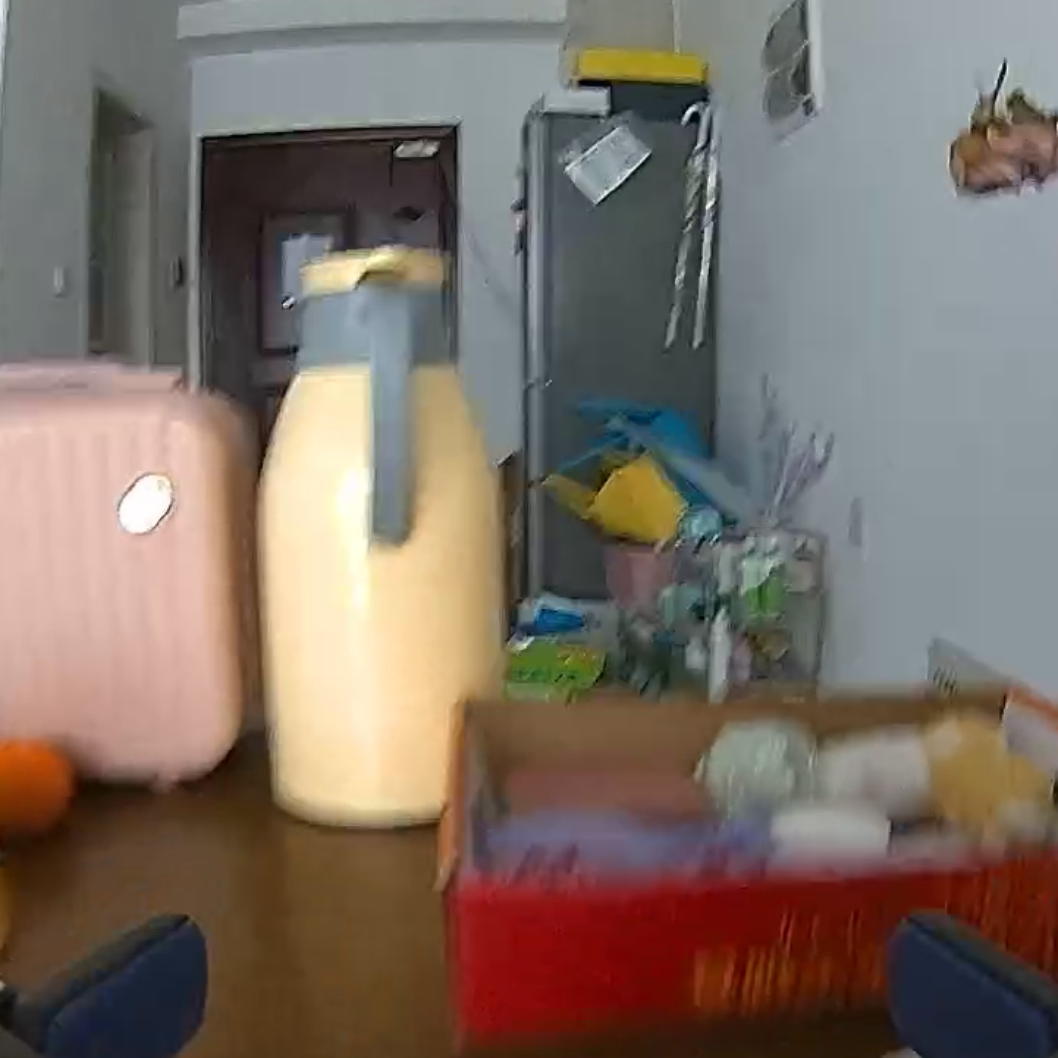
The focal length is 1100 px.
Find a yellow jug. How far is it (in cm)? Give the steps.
Location: (374, 565)
Edges: (374, 248), (388, 828)
Size in pixels = sqrt((388 - 374)^2 + (828 - 248)^2) = 580 px
Physical size: about 31.3 cm
Distance = focal length * physical size / size in pixels = 1100 * 31.3 / 580 = 59.4 cm
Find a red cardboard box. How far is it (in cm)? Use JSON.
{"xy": [823, 947], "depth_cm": 39.1}
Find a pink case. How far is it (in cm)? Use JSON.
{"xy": [16, 565], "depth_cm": 58.3}
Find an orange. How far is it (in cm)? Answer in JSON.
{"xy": [21, 784], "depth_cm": 54.8}
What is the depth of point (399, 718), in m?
0.585
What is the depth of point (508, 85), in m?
4.421
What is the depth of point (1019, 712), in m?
0.592
